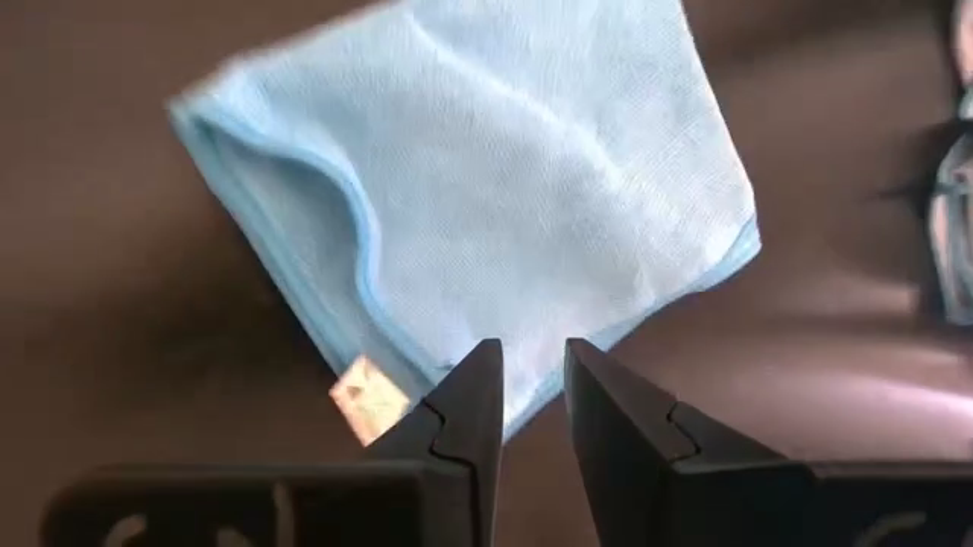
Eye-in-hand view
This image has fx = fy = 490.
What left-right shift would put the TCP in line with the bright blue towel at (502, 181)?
0.6 cm left
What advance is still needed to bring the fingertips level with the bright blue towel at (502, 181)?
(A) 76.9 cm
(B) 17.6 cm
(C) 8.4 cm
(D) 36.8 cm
(C) 8.4 cm
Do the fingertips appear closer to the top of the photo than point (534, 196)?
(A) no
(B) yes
(A) no
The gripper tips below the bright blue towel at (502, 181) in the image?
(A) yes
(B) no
(A) yes
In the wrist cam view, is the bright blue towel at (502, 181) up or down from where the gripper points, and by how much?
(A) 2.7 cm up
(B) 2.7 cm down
(A) 2.7 cm up
